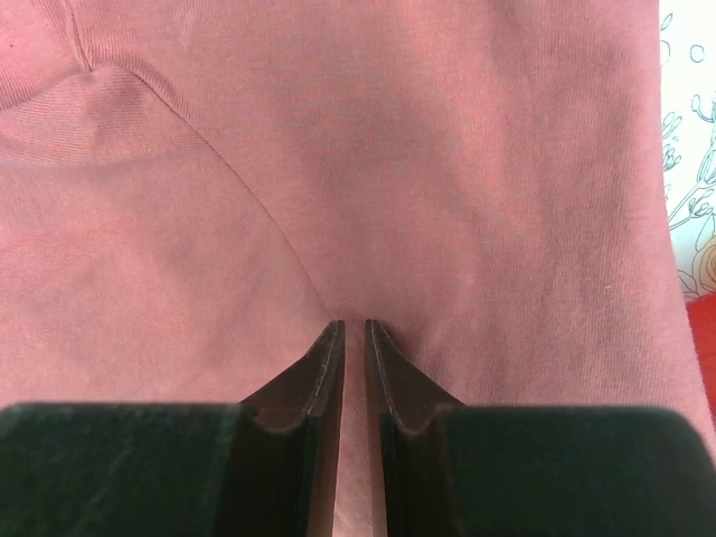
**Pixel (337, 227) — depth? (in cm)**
14.3

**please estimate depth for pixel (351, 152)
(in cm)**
13.6

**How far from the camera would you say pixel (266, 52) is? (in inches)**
4.9

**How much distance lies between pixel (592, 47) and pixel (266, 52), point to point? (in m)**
0.090

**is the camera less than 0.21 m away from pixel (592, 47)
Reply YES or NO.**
YES

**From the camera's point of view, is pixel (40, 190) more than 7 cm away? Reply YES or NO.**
YES

